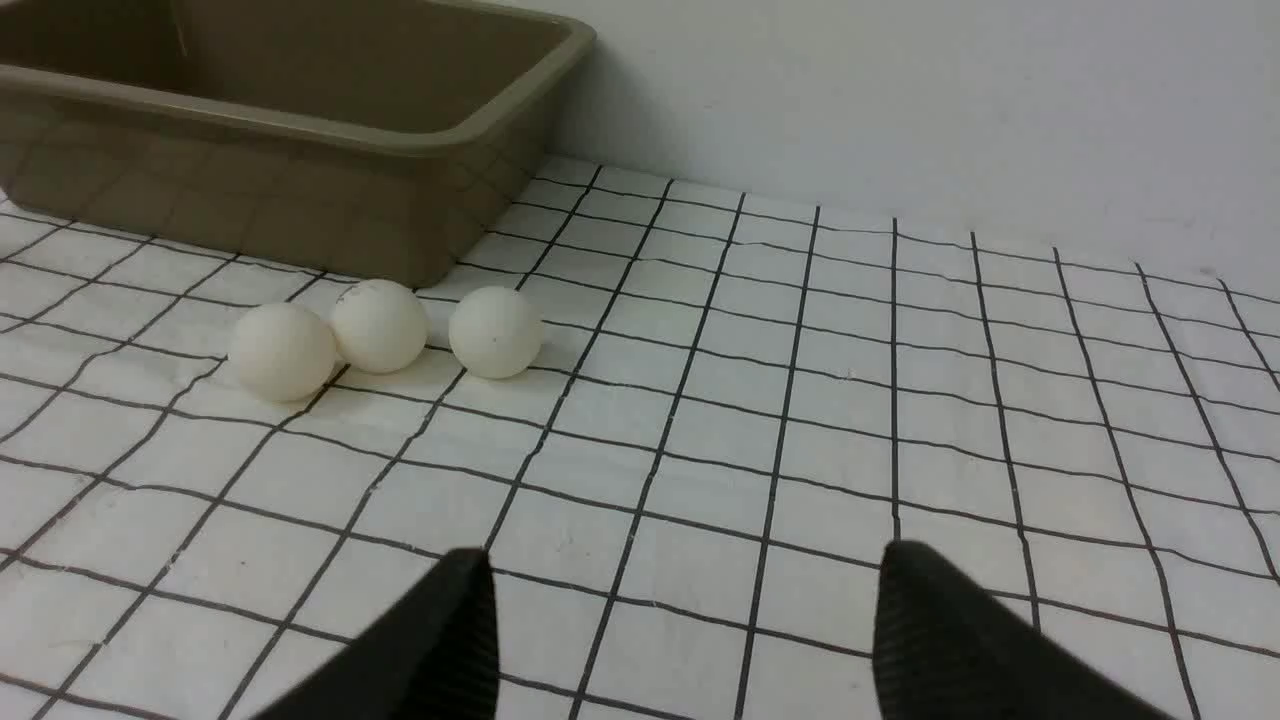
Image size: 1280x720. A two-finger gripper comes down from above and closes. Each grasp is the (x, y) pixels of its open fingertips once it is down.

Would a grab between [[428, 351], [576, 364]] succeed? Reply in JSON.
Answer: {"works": false, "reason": "blocked"}

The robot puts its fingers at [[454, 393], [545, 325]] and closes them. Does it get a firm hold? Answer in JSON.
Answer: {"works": true}

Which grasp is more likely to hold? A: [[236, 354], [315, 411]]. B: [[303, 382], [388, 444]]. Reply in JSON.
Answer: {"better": "A", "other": "finger_hits_object"}

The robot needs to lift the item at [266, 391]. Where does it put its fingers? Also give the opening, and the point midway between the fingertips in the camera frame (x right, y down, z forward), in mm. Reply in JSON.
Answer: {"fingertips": [[217, 354], [415, 388]], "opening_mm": 85, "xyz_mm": [-142, -2, 376]}

